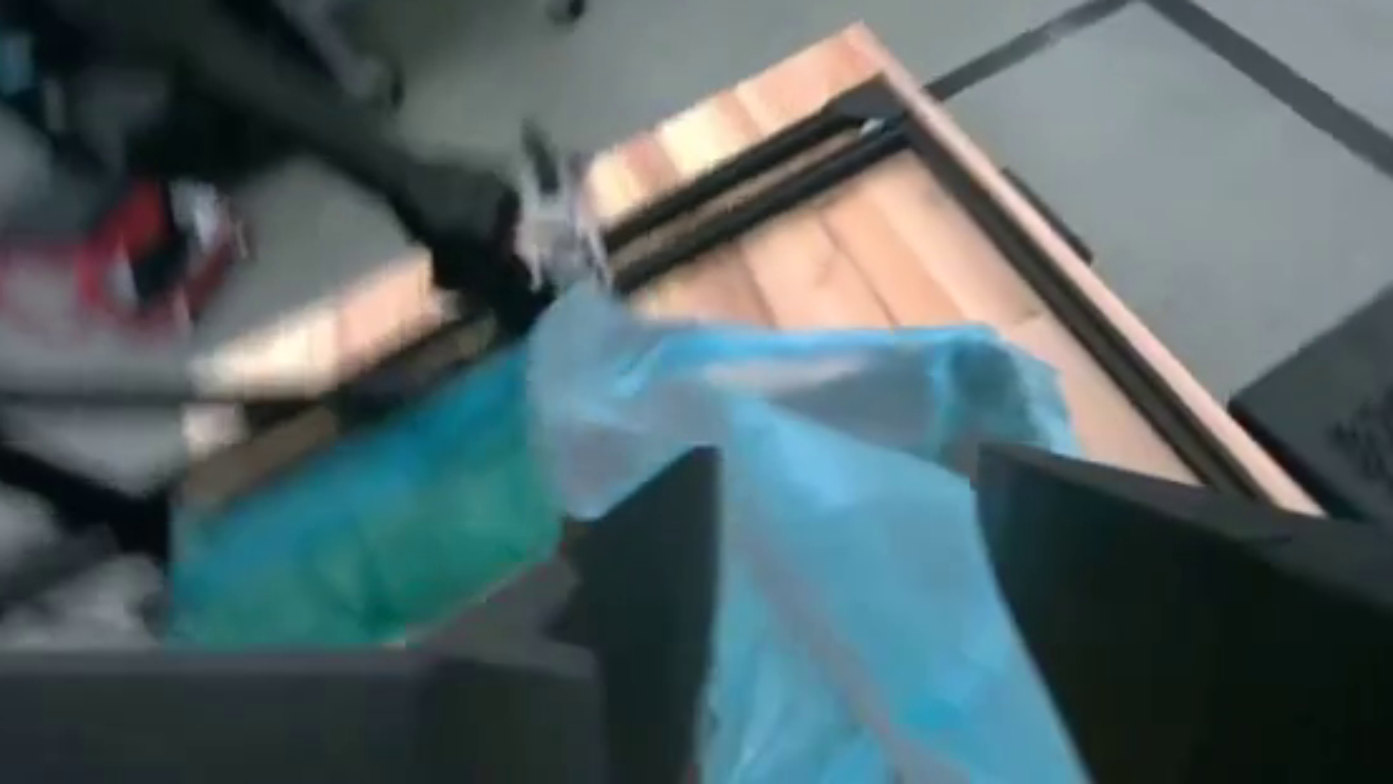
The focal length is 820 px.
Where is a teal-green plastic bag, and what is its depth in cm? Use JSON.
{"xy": [351, 555], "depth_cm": 60.8}
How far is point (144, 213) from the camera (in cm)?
200.3
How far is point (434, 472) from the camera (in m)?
0.64
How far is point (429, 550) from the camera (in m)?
0.59
